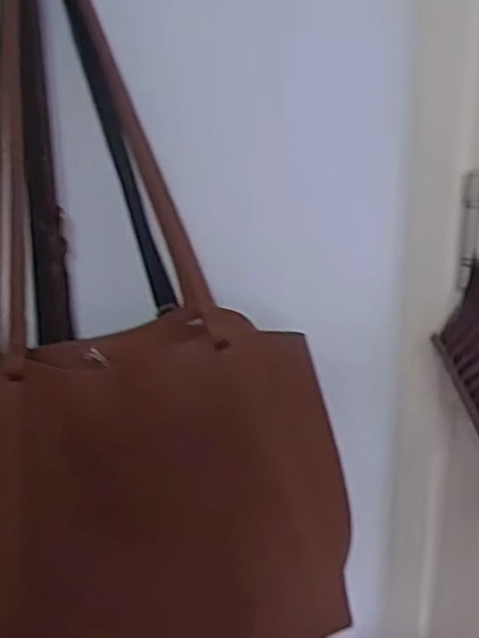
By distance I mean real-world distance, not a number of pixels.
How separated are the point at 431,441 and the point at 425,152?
28.9 cm

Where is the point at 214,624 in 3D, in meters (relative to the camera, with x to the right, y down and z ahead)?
(-0.020, 0.253, 0.549)

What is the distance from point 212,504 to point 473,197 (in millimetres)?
349

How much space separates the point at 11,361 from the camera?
0.509 meters

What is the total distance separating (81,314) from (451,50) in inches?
14.81

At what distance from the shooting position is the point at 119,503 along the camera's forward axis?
1.792ft

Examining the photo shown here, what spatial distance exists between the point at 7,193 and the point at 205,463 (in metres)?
0.248

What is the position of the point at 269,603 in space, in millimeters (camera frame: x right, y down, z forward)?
(25, 239, 556)

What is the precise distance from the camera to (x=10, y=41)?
51.1 cm

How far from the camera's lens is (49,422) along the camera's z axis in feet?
1.736

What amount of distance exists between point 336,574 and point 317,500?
2.58 inches

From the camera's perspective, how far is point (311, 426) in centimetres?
58.6

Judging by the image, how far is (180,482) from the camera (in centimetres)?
56.0

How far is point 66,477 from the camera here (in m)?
0.532

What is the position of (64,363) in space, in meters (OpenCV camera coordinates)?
(-0.131, 0.037, 0.539)

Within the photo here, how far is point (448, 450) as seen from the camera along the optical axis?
71.3 centimetres

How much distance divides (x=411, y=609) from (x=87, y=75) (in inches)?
26.83

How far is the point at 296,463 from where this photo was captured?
575 mm

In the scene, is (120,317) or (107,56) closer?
(107,56)
